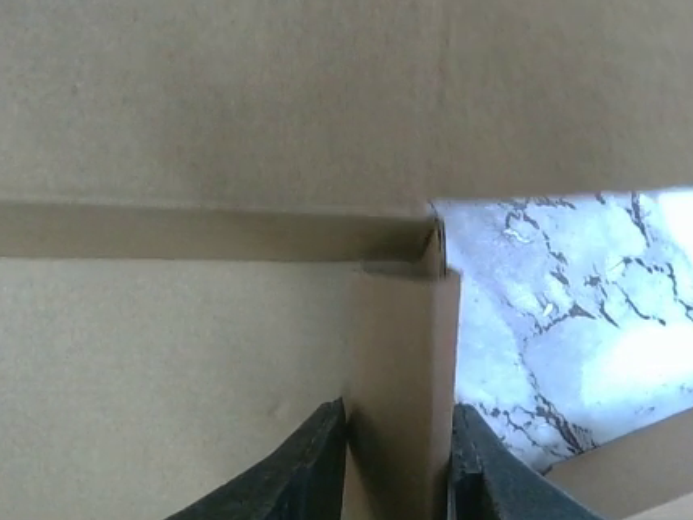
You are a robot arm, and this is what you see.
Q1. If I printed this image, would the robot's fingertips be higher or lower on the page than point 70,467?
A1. Higher.

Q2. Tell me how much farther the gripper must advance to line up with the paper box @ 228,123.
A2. 0.034 meters.

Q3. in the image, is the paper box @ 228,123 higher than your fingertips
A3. Yes.

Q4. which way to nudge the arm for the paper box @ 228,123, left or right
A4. Left.

